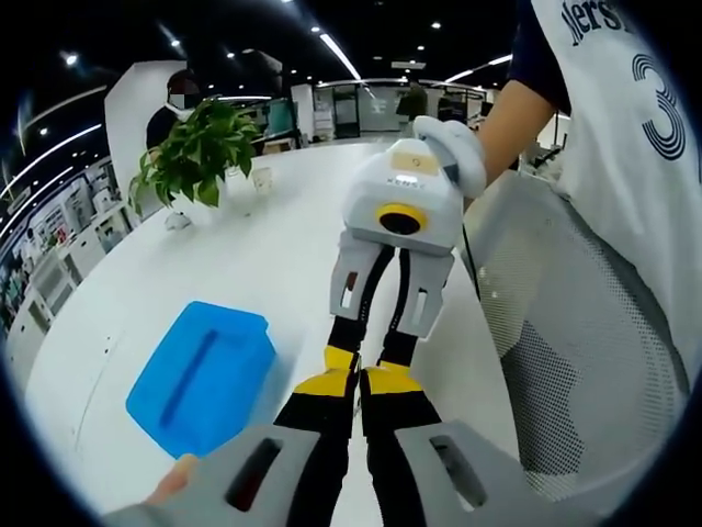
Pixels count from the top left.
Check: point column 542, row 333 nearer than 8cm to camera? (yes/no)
no

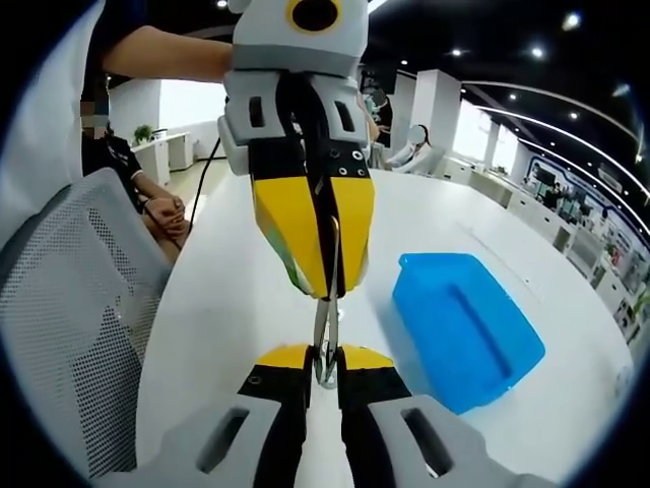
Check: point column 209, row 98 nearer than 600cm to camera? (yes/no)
yes

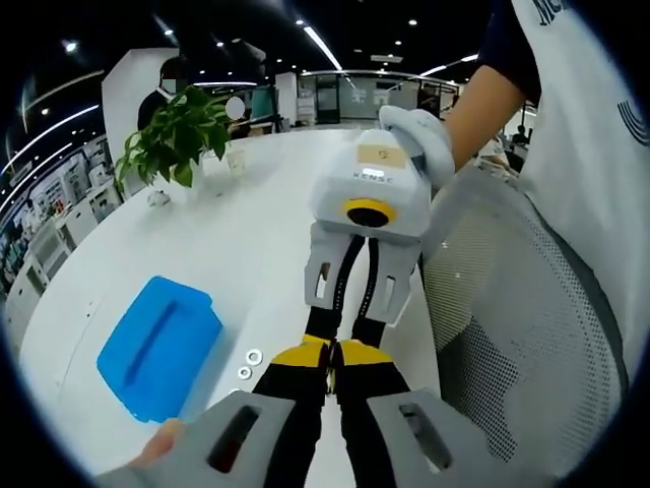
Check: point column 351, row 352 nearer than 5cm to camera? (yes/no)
no

